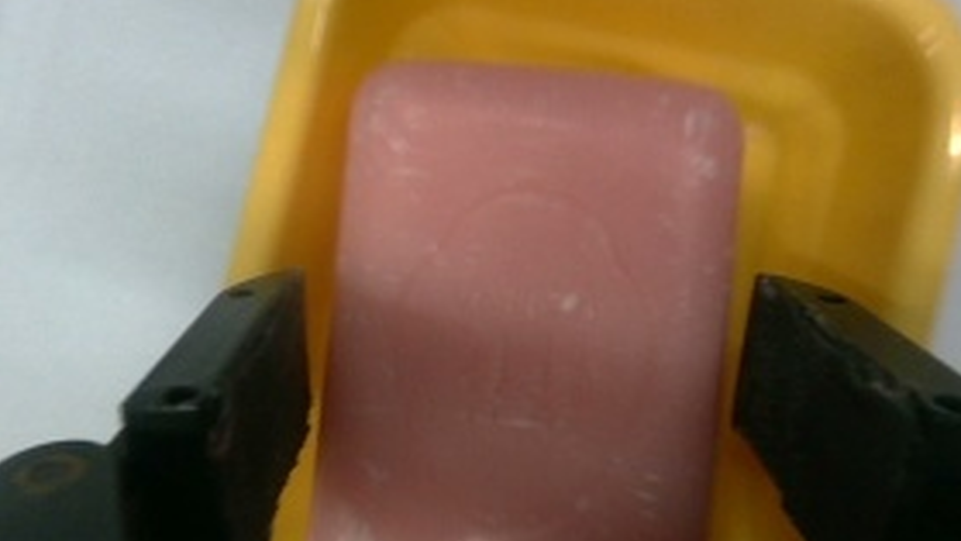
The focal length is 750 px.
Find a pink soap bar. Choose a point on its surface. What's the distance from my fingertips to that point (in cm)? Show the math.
Where the fingertips would meet: at (509, 336), depth: about 11.2 cm
Pink soap bar: at (545, 180), depth: about 9.7 cm
Ahead = object depth - fingertip depth = 9.7 - 11.2 = -1.5 cm
Right of the fingertips: about 0.4 cm
Down from the fingertips: about -2.1 cm
Distance = sqrt(ahead^2 + right^2 + down^2) = sqrt((-1.5)^2 + 0.4^2 + (-2.1)^2) = 2.6 cm
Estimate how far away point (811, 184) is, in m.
0.115
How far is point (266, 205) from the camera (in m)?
0.107
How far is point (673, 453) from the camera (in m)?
0.093
